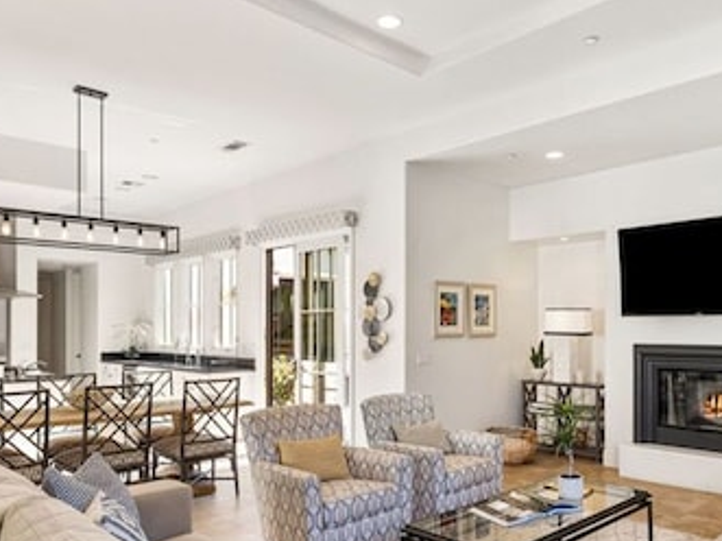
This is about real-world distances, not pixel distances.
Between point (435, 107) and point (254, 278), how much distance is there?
3.27 m

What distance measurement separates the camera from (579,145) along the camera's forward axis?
527 cm

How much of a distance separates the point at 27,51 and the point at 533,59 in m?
3.13

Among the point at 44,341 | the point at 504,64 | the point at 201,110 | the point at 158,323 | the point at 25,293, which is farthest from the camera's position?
the point at 44,341

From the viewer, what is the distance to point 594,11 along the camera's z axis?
363 cm

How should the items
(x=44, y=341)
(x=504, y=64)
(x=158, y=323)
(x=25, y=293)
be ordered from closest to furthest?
(x=504, y=64)
(x=25, y=293)
(x=158, y=323)
(x=44, y=341)

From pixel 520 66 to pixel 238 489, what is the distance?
3.83 m

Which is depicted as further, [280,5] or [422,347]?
[422,347]

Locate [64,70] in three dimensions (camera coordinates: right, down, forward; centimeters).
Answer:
(-192, -129, 471)

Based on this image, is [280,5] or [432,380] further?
[432,380]

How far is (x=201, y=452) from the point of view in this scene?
5.15 metres

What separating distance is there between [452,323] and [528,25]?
9.84 feet

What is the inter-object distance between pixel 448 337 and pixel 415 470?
2.31 metres

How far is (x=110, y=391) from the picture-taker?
4839 mm

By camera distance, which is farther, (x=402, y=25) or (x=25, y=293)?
(x=25, y=293)

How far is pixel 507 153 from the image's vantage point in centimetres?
554

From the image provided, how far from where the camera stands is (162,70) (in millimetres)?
4664

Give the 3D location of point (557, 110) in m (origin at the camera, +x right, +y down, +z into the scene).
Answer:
(1.38, -1.11, 4.64)

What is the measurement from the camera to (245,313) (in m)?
7.78

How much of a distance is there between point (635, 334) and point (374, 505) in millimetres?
3490

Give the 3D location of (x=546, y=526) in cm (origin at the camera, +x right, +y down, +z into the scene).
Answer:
(87, 120, 293)

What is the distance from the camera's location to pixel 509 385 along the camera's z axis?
22.1ft

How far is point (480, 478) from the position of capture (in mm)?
4238
